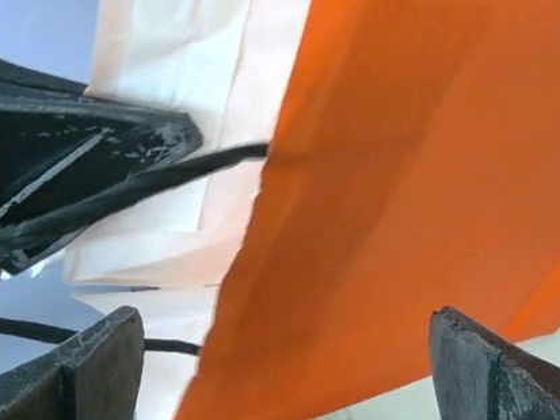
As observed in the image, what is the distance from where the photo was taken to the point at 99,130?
211 mm

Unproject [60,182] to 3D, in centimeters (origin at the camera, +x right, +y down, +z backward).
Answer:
(-7.9, -1.0, -21.5)

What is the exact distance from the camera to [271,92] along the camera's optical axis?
219mm

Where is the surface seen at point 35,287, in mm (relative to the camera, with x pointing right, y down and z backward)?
(-296, 95, -713)

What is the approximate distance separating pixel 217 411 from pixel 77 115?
11.4 cm

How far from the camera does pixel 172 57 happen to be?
0.213m

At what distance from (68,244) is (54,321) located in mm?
557

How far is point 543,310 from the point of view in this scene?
1.030 feet

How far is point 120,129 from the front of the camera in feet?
0.695

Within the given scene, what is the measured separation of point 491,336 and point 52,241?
0.160m

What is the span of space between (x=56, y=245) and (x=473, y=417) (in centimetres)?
16.2

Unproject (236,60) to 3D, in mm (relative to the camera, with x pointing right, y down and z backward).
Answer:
(-15, -53, -215)

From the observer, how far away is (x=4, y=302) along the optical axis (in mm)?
694

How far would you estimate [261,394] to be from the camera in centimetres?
21.8

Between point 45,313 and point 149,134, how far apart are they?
23.16 inches

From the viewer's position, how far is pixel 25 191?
20.9 cm

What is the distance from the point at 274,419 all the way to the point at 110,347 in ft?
0.434

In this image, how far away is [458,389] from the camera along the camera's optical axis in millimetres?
119
